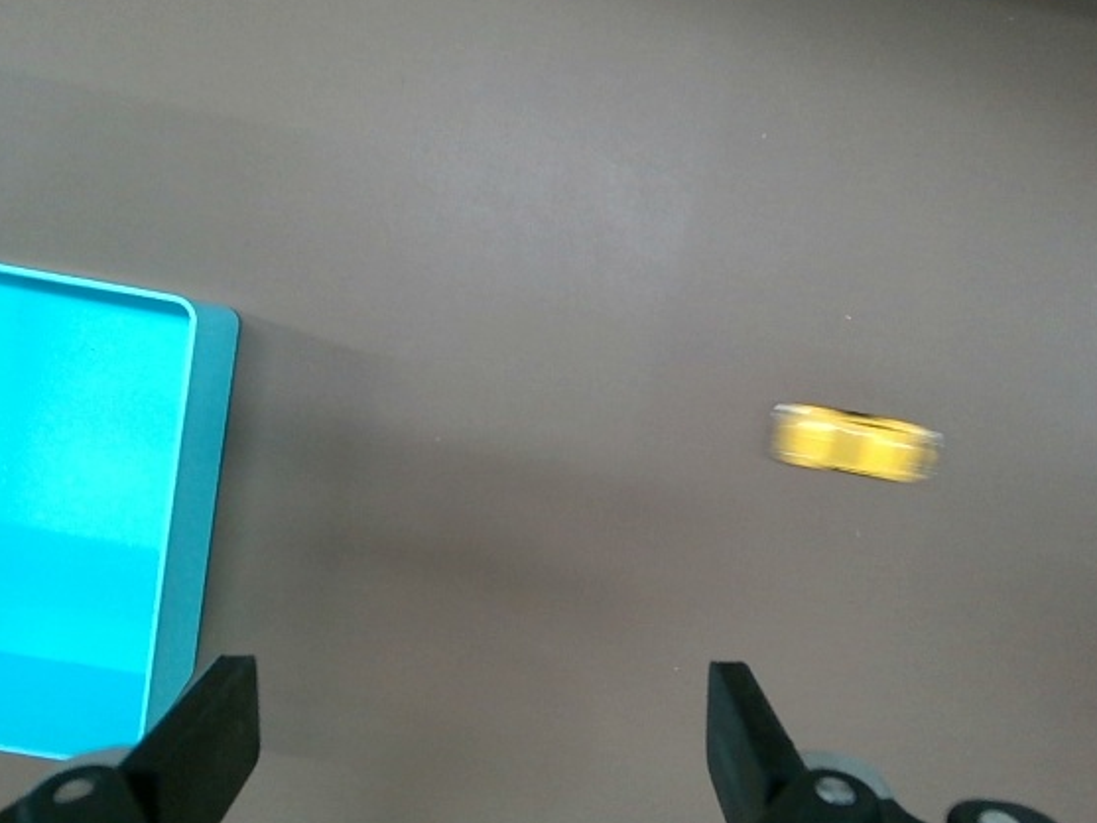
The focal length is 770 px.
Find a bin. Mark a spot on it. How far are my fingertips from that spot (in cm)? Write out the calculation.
Where the fingertips would meet: at (486, 677), depth ≈ 16.4 cm
Bin: at (46, 518), depth ≈ 58.7 cm
Forward = object depth − fingertip depth = 58.7 − 16.4 = 42.3 cm
Right of the fingertips ≈ -36.8 cm
Down from the fingertips ≈ 3.9 cm
Total distance = √(forward² + right² + down²) = √(42.3² + (-36.8)² + 3.9²) = 56.2 cm
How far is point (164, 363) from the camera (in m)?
0.574
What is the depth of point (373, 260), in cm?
56.5
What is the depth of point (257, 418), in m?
0.579
